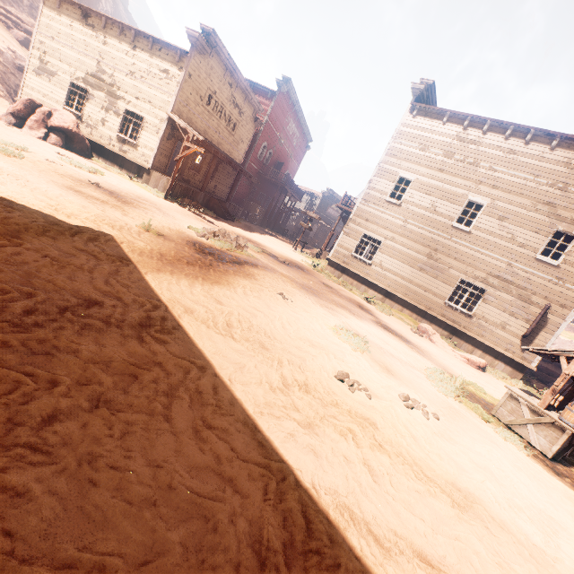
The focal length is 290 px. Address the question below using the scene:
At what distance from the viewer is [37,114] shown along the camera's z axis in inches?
551

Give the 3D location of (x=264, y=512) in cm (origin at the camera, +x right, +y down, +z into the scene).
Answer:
(-16, 162, 207)

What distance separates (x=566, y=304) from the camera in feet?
43.4

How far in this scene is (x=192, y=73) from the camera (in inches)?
615

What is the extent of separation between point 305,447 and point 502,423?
655 cm

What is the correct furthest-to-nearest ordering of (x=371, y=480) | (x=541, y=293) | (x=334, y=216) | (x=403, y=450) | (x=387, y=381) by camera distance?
(x=334, y=216)
(x=541, y=293)
(x=387, y=381)
(x=403, y=450)
(x=371, y=480)

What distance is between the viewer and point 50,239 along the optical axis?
447 centimetres

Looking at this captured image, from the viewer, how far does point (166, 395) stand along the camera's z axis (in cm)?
268

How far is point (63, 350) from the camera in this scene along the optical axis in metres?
2.59

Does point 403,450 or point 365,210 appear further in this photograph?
point 365,210

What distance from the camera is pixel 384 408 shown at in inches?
174

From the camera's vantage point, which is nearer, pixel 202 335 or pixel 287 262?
pixel 202 335

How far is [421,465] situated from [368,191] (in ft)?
56.0

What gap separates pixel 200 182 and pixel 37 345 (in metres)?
20.9

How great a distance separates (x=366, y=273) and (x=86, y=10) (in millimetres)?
21717

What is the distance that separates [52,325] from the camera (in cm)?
279

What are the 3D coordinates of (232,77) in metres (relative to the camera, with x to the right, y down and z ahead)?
(-3.55, -13.70, 18.78)

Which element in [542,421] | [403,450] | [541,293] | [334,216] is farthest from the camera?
[334,216]

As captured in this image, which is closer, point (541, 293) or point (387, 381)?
point (387, 381)

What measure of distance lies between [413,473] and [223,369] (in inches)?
97.5

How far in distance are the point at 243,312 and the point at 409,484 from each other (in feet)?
11.8

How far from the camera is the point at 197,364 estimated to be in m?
3.30

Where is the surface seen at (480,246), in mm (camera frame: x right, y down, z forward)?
(10102, -2133, 15000)
